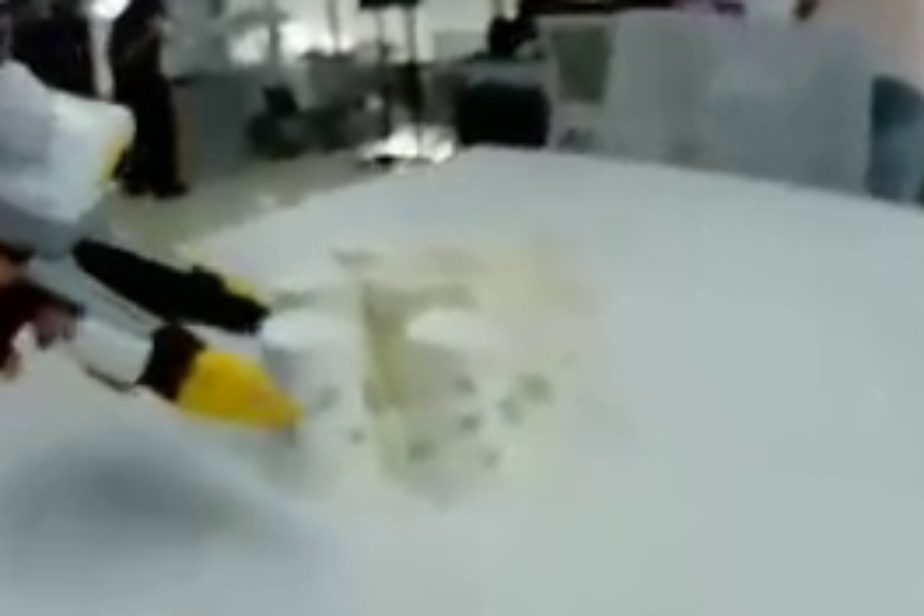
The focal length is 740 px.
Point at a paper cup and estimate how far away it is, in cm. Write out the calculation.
Position in the image: (309, 348)
Edges: (311, 313), (328, 484)
Apparent span = √((328 - 311)² + (484 - 313)²) = 172 px
Real span ≈ 8.8 cm
Depth = focal length · real span / apparent span = 740 · 8.8 / 172 = 37.9 cm
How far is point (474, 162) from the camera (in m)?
1.16
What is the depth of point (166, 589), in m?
0.32
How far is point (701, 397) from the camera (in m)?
0.43
